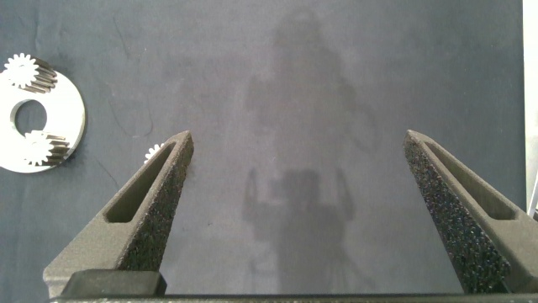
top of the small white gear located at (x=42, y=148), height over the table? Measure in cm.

3.7 cm

